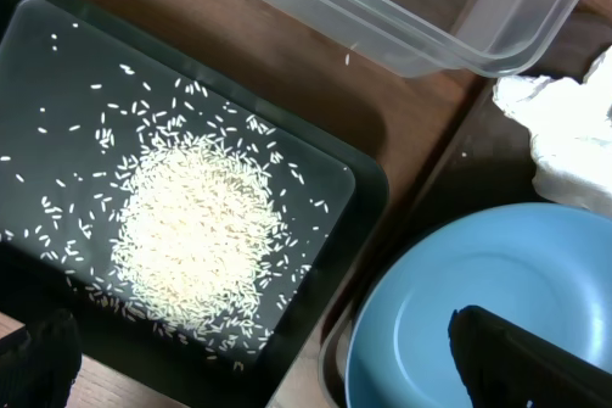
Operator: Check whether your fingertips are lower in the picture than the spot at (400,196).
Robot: Yes.
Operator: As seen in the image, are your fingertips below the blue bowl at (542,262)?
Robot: Yes.
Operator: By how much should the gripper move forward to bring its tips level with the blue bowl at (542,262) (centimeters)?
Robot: 14.0 cm.
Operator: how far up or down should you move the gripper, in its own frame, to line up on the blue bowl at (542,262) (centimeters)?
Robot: Go 8.4 cm down.
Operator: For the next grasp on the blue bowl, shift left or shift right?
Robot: The blue bowl? right.
